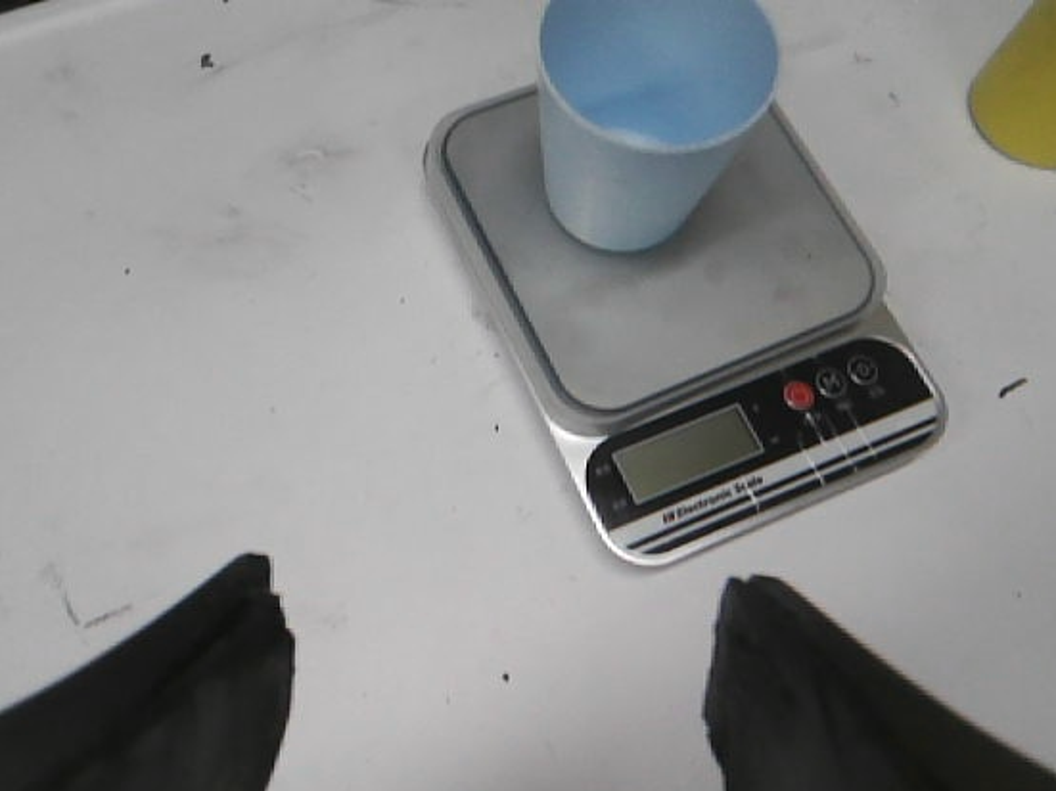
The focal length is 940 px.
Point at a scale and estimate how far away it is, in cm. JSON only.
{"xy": [725, 374], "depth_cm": 34.5}
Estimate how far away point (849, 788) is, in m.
0.085
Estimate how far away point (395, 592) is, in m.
0.345
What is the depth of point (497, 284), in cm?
35.0
